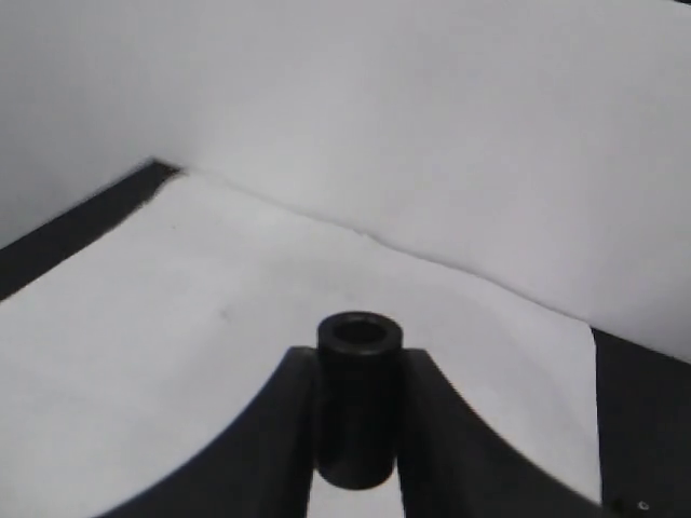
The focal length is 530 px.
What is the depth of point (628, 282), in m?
0.629
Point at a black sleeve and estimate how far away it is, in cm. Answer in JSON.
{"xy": [358, 433], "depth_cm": 10.6}
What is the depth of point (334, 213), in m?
0.719
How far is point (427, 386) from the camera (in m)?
0.096
